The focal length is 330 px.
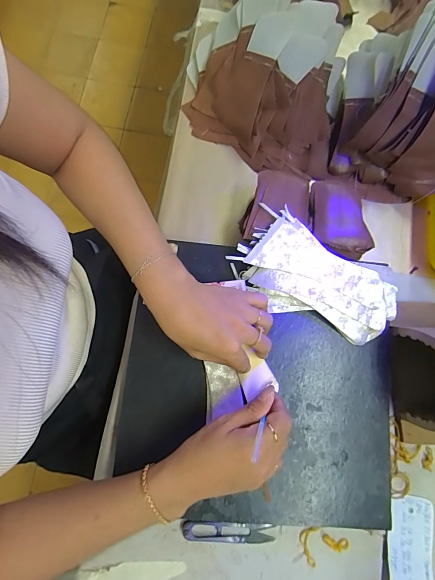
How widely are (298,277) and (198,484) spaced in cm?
23.2

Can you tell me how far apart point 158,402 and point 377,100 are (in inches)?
18.28

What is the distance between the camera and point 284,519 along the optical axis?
35.5cm

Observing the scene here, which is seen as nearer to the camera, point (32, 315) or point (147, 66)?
point (32, 315)

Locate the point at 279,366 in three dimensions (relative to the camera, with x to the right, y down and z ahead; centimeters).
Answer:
(7.3, 8.9, 38.9)

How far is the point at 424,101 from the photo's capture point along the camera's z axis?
387 mm

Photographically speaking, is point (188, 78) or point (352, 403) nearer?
point (352, 403)

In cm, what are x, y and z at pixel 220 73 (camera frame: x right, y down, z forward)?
(0.4, -29.8, 44.8)

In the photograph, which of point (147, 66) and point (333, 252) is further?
point (147, 66)

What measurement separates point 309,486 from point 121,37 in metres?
1.698

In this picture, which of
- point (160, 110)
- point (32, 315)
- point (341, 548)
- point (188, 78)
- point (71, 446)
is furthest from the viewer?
point (160, 110)

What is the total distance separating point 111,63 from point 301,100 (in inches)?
50.40

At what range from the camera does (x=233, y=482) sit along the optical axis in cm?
29.7

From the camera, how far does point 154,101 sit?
51.31 inches

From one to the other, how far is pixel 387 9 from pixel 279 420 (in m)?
0.622

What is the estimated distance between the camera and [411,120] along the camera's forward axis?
1.257 ft

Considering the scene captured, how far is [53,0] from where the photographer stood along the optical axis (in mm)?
1402

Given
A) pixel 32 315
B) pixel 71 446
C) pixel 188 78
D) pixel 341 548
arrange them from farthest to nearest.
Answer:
pixel 188 78, pixel 71 446, pixel 341 548, pixel 32 315

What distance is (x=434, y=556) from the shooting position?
0.375 meters

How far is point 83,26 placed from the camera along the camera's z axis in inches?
54.39

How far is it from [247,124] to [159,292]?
27.7 cm

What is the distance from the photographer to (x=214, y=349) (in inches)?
12.32

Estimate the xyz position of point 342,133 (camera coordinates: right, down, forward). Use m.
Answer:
(0.170, -0.212, 0.443)
